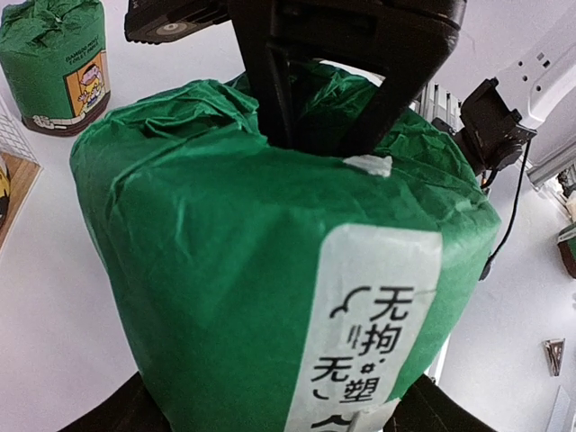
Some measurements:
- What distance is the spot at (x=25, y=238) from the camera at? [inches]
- Approximately 8.4 inches
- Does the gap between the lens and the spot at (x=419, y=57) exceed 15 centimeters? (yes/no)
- No
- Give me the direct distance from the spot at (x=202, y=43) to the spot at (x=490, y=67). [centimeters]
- Approximately 46.0 centimeters
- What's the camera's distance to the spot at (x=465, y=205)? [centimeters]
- Approximately 5.5 centimeters
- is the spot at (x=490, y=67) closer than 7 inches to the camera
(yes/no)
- No
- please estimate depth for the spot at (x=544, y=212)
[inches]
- Approximately 18.1 inches
